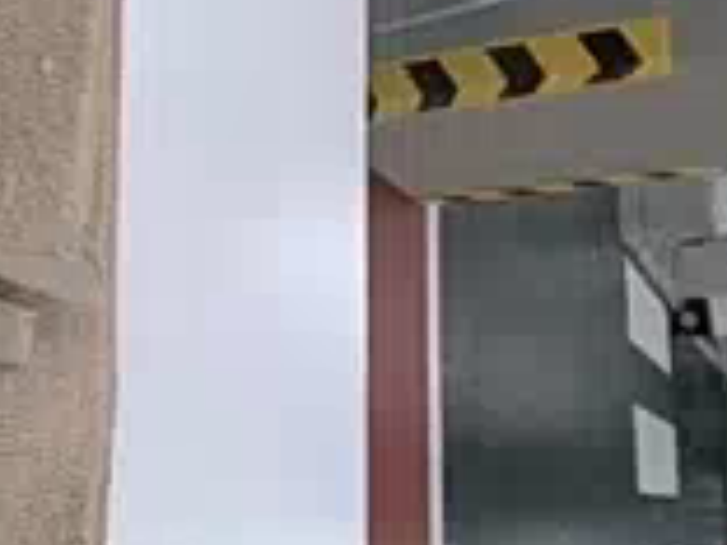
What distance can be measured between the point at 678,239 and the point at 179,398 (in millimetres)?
7400

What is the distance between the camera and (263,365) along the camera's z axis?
0.40 meters

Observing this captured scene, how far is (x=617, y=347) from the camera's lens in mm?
6097

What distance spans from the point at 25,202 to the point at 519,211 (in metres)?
4.11

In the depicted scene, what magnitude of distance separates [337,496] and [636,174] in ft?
8.01

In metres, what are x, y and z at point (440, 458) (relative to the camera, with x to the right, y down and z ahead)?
(0.230, 0.575, 3.158)

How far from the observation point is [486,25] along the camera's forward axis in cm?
216.8

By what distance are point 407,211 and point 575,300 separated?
227.1 cm

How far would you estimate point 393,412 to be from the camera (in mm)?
2858

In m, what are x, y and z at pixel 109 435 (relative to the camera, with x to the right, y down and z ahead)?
(-0.074, 0.048, 0.291)

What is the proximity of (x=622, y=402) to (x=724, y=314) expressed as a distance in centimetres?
298.9

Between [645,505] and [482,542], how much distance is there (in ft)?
10.90

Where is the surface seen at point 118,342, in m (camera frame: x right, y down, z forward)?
(-0.078, 0.022, 0.317)

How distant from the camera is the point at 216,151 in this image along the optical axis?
379 millimetres

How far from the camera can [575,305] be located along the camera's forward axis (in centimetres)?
510.8

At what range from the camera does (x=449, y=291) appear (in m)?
3.35

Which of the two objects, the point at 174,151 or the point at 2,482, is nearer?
the point at 2,482

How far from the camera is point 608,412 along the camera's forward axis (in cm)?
570.8

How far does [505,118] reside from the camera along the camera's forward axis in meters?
2.36
